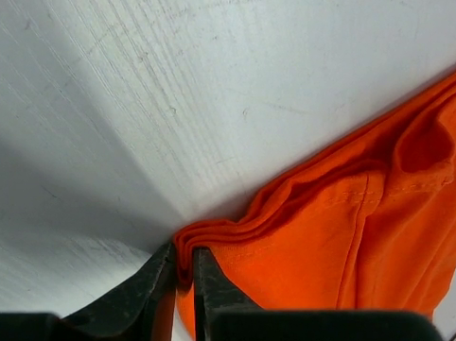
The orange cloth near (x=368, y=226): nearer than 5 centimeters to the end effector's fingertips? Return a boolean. False
